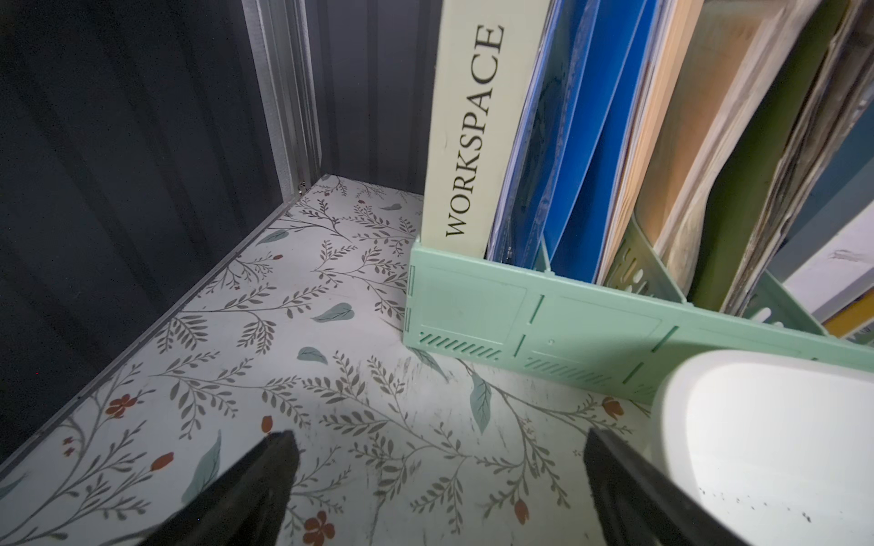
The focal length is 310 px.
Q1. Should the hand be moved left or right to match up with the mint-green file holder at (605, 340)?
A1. Right

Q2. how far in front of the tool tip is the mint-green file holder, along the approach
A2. 9.5 cm

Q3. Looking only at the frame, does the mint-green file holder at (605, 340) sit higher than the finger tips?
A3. Yes

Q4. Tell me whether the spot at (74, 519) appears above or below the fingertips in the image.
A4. Below

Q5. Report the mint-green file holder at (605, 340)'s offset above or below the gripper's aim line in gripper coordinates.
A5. Down 3.7 cm

